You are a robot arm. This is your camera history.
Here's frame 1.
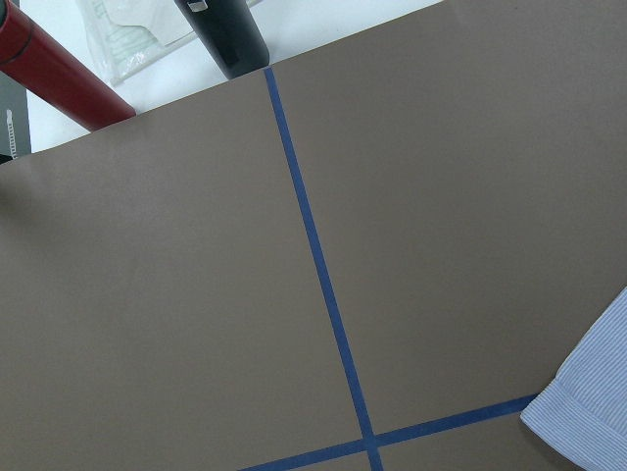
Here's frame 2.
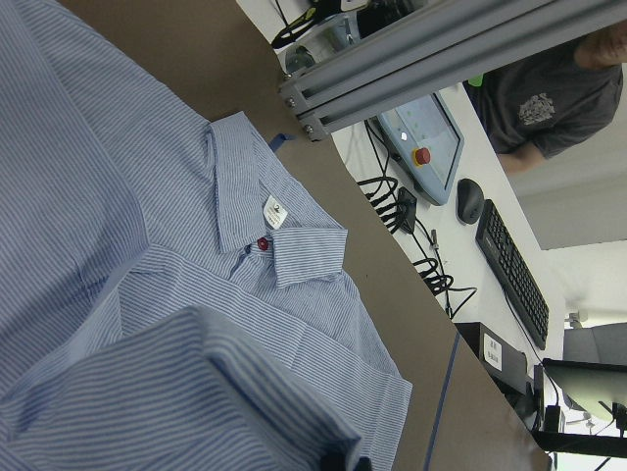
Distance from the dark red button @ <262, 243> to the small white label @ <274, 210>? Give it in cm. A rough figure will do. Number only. 4
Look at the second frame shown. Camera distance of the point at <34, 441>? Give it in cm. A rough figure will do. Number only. 21
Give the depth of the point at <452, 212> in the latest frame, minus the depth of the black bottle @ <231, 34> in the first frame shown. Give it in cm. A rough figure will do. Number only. 42
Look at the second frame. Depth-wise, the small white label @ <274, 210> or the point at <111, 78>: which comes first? point at <111, 78>
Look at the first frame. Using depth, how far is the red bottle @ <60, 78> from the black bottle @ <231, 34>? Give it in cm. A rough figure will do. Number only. 20
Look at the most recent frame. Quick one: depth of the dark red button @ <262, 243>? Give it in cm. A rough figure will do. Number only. 40
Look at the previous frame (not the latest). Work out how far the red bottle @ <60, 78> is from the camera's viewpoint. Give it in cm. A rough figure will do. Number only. 52
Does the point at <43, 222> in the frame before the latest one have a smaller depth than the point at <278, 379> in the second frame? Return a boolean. False
